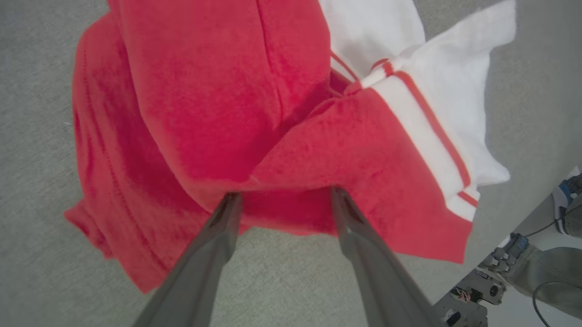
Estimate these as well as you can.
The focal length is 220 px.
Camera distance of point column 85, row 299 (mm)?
133mm
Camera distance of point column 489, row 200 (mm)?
211mm
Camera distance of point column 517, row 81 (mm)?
225mm
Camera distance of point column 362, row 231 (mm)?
75mm
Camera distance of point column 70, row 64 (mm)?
141mm
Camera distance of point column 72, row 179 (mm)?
135mm
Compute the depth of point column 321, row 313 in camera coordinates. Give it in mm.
173mm
